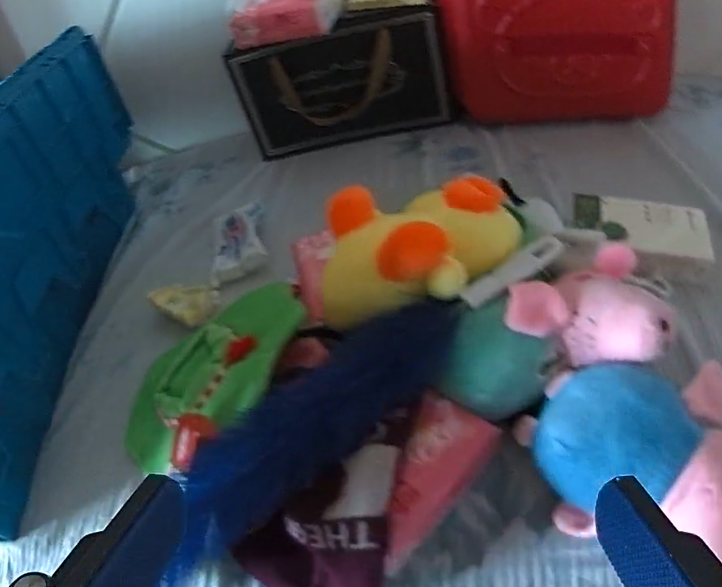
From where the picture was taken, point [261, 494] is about 26.9 cm away.
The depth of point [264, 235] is 58.1 cm.
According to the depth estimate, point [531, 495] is 31.3 cm from the camera.
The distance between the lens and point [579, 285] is 32.2 cm.
